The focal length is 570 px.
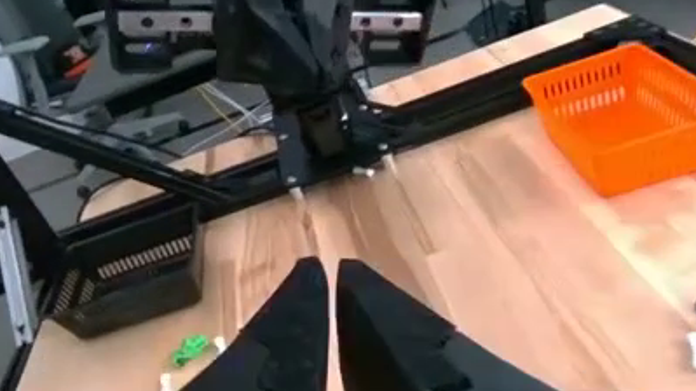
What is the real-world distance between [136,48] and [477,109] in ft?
1.44

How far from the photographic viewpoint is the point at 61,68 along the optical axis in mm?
2560

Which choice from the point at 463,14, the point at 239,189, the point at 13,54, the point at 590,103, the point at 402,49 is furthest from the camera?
the point at 463,14

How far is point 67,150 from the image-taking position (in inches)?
22.63

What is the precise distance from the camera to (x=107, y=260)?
2.008 feet

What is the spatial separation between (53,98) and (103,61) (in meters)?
1.63

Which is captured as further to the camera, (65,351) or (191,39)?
(65,351)

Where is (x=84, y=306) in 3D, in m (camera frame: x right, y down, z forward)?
(-0.248, 0.104, 0.507)

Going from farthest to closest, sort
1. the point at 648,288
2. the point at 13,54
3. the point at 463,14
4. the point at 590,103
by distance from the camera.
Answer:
1. the point at 463,14
2. the point at 13,54
3. the point at 590,103
4. the point at 648,288

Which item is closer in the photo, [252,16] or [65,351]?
[252,16]

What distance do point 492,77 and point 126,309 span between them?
0.48 meters

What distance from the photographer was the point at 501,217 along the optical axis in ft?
1.69

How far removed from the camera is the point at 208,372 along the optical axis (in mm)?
62

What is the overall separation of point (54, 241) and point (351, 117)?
374 millimetres

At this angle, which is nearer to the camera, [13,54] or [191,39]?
[191,39]

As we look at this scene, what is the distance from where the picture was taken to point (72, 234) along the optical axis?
26.41 inches

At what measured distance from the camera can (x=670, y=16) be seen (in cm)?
245.5

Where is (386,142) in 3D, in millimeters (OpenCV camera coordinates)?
(40, -59, 634)

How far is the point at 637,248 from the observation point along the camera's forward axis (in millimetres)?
446

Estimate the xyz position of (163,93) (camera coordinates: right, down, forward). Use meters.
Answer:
(-0.341, -0.188, 1.007)

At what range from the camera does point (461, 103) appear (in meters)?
0.67

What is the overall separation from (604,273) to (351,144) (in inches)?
11.67
